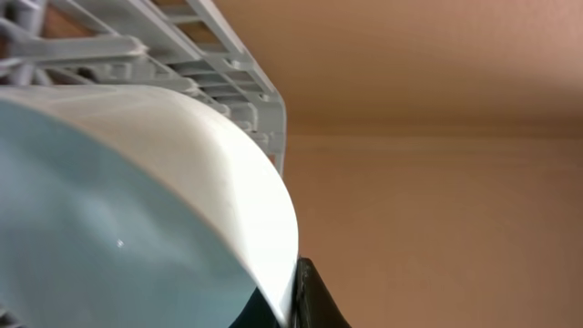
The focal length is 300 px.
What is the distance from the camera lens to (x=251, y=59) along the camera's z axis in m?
0.28

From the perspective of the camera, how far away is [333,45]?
0.29 meters

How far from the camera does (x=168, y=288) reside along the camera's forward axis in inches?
5.29

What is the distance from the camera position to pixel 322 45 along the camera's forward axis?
293 mm

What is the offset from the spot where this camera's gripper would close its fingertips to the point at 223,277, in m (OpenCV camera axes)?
(-0.029, 0.016, 0.036)

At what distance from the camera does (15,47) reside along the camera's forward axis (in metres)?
0.16

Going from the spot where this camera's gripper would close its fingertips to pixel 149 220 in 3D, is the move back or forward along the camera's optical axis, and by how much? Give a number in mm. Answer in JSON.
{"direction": "forward", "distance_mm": 36}

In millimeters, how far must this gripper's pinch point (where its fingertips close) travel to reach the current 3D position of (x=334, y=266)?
504

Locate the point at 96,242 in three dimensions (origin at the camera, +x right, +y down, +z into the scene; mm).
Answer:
(-83, 34, 126)

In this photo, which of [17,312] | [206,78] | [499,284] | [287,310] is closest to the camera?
[287,310]

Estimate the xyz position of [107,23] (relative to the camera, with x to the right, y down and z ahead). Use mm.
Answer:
(-130, -100, 210)

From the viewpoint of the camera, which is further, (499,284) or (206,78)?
(499,284)

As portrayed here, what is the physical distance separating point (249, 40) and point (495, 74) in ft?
0.89

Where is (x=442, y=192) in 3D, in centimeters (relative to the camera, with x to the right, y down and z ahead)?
(28.0, 5.4, 53.6)

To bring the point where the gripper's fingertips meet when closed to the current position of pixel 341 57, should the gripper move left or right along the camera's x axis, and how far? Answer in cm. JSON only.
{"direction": "right", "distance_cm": 5.6}

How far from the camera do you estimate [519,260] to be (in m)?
0.49

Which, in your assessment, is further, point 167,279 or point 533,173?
point 533,173

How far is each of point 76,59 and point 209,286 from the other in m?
0.14

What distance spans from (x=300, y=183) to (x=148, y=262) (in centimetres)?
47.4

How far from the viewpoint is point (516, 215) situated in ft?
1.65

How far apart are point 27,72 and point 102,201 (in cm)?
10.5

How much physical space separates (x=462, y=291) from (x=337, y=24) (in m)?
0.50

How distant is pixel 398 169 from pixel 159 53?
0.45m

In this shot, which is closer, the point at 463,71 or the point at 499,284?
the point at 463,71

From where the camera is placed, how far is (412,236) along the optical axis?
1.769 feet

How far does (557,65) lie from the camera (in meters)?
0.30

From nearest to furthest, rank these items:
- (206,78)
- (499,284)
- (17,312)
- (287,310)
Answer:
1. (287,310)
2. (17,312)
3. (206,78)
4. (499,284)
